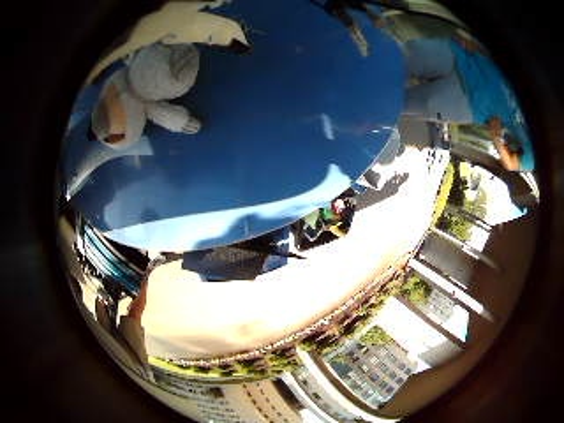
(1) What's the distance from my viewpoint to the surface at 367,254?
(1) 282cm
(2) 457cm
(3) 740cm
Solution: 1
(2) Compare the depth of the surface at 383,233 and the surface at 388,261; which is closer to the camera?
(1) the surface at 388,261
(2) the surface at 383,233
Solution: 2
(3) How far is the surface at 395,189 from where the picture was taken?
(1) 229cm
(2) 400cm
Solution: 1
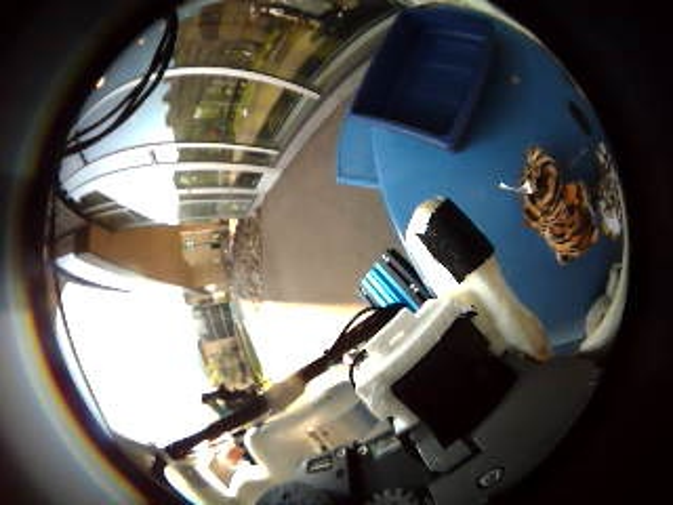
(4) What's the distance from my viewpoint to the surface at 398,215?
(1) 10cm
(2) 18cm
(3) 34cm
(4) 5cm
Solution: 3
(5) Compare the depth of the surface at 223,160 and the surface at 228,135; which is closer to the camera?
(1) the surface at 223,160
(2) the surface at 228,135
Solution: 2
(6) How far is the surface at 299,194 from where the picture was taken?
(1) 68cm
(2) 150cm
(3) 222cm
(4) 101cm
Solution: 3
